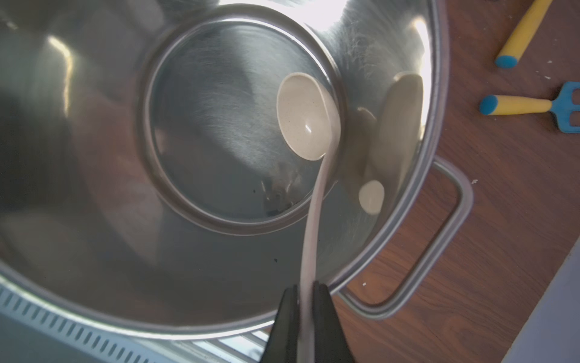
How far from the camera would you say the surface at (475, 74) is? Approximately 11.2 inches.
Between the surface at (491, 329) and the surface at (326, 289), which is nearer the lens? The surface at (326, 289).
Which sits closer to the camera, the surface at (292, 331) or the surface at (488, 63), in this frame? The surface at (292, 331).
What's farther from the viewpoint: the surface at (259, 327) or the surface at (497, 144)? The surface at (497, 144).
From the surface at (488, 63), how far is the surface at (475, 74)? Approximately 0.9 inches.
